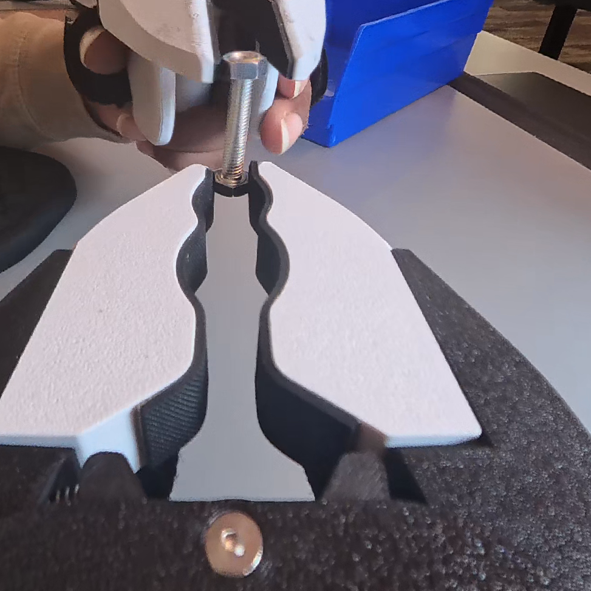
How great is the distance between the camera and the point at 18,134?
0.29 metres

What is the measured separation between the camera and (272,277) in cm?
10.6

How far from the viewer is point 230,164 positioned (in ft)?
0.40

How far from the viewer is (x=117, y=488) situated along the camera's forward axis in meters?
0.06

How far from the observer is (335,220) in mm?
104

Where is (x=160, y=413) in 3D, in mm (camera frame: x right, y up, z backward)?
(-19, -16, -71)

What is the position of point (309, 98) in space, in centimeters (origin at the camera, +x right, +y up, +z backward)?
(0.5, 7.7, -17.9)

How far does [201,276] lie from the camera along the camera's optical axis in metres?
0.11

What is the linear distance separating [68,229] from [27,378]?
0.803 feet

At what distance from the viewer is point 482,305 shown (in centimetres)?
28.0

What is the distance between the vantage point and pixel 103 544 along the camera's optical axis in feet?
0.17

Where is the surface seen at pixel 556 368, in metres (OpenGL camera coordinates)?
(0.117, -0.029, -0.255)

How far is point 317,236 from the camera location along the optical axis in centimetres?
10.0
